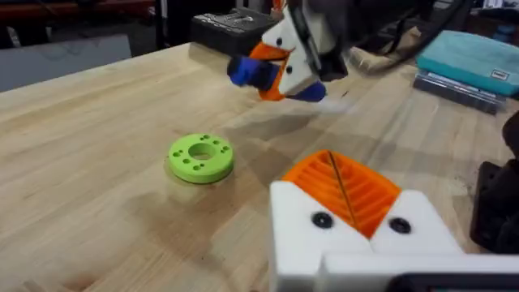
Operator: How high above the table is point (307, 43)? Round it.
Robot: 17 cm
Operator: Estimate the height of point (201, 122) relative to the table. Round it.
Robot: 0 cm
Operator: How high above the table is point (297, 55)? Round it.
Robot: 15 cm
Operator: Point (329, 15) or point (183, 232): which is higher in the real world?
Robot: Point (329, 15)
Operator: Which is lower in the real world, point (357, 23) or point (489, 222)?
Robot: Point (489, 222)
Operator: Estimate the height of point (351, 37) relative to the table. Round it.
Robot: 19 cm
